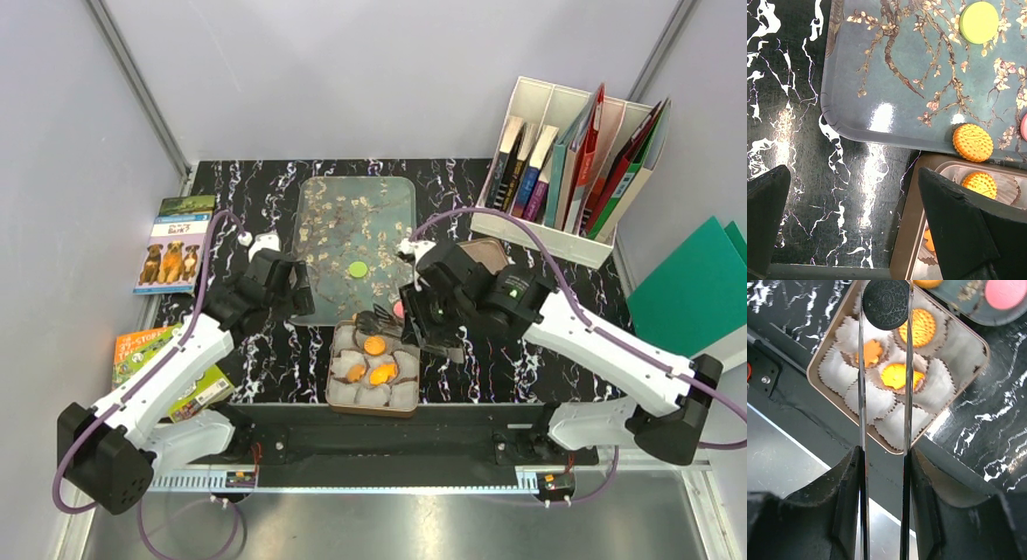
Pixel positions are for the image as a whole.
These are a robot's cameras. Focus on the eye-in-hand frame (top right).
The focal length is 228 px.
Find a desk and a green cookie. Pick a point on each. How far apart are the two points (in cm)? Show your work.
Desk: at (758, 87), depth ≈ 25.2 cm
Green cookie: at (978, 22), depth ≈ 25.3 cm
Gap across the image ≈ 25.8 cm
Depth gap = 25.3 - 25.2 = 0.1 cm
Straight-line distance = √(gap across the image² + depth gap²) = √(25.8² + 0.1²) = 25.8 cm
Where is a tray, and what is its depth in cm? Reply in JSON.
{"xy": [904, 99], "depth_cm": 26.6}
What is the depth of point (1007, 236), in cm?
6.4
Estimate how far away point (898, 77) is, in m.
0.26
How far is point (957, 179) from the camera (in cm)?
27.6
